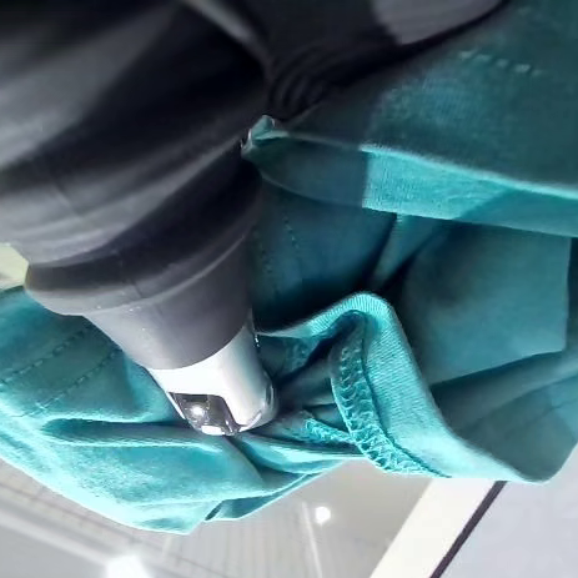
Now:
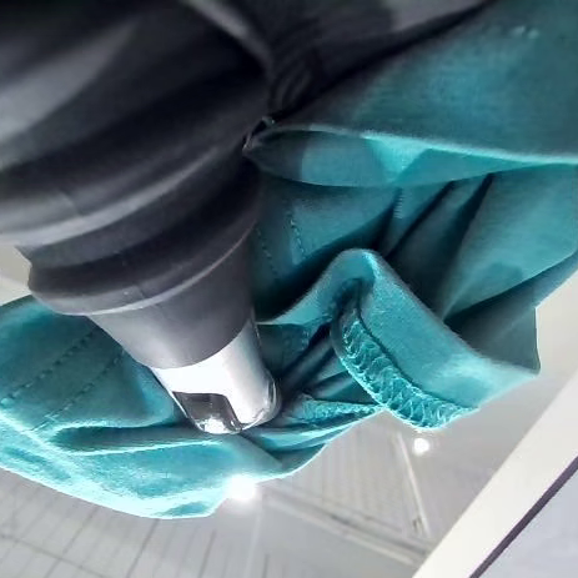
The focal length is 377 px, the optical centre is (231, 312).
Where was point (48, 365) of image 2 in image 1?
moved
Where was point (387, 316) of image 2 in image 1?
moved
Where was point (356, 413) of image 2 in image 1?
on the gripper
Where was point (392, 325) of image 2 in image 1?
moved
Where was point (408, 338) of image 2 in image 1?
moved
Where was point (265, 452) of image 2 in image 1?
on the gripper
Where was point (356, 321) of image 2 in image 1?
moved
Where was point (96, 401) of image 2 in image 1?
moved
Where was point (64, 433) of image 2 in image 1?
on the gripper
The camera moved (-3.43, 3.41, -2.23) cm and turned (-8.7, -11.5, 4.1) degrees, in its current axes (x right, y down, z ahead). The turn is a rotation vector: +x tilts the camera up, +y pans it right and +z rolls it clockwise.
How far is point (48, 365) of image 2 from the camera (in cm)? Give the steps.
In image 1: it moved, so can't triangulate
Estimated depth ≈ 7.6 cm
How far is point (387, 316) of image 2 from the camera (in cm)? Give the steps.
In image 1: it moved, so can't triangulate
Estimated depth ≈ 7.3 cm
